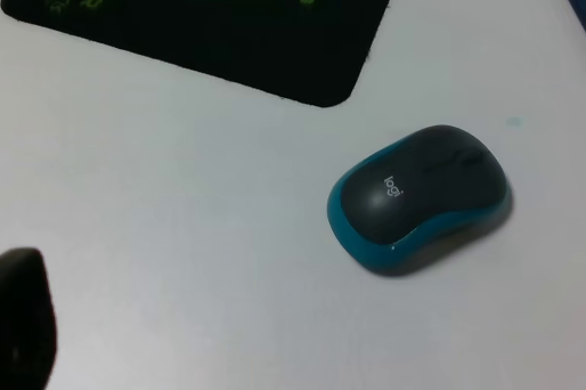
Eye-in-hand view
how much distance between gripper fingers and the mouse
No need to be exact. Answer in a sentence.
The distance from the fingertips to the mouse is 22 centimeters.
